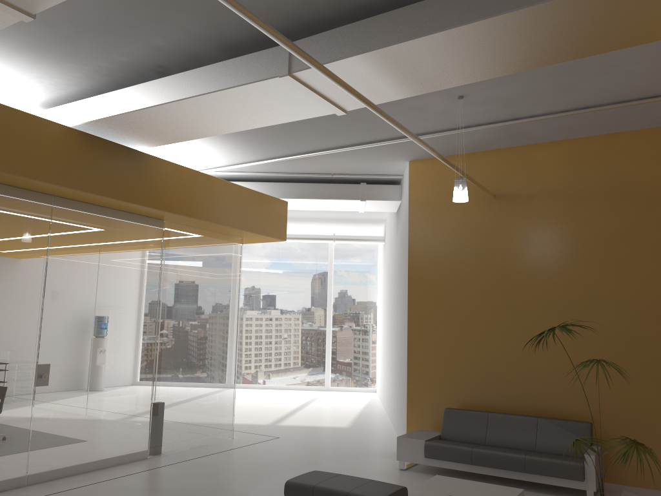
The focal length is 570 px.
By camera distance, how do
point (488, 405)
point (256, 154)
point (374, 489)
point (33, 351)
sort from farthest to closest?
point (256, 154) → point (488, 405) → point (33, 351) → point (374, 489)

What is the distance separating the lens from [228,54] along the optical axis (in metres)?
5.72

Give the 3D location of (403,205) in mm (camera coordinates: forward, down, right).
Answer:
(9838, -727, 1259)

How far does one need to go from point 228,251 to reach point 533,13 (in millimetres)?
6385

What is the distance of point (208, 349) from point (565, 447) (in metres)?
5.18

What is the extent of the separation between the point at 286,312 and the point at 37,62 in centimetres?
1171

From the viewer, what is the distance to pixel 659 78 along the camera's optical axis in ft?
19.7

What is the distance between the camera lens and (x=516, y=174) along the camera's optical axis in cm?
824

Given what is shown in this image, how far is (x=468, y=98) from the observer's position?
261 inches

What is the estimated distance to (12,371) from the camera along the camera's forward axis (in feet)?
20.6

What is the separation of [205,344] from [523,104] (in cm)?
564

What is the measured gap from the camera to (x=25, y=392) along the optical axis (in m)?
6.38

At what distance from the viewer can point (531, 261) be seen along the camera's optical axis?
26.2ft

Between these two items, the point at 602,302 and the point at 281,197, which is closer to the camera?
the point at 602,302

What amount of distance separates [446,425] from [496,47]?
17.1 ft

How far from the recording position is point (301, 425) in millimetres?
10719

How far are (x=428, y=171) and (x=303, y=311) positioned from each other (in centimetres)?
885

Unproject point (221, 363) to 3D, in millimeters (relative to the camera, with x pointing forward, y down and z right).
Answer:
(9079, 1827, -1735)

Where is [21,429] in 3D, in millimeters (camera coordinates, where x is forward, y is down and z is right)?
(6326, 2001, -3413)

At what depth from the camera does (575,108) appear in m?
6.84

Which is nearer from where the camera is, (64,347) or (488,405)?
(64,347)

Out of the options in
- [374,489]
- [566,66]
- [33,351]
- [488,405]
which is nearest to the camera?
[374,489]

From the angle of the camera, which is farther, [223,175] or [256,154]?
[223,175]
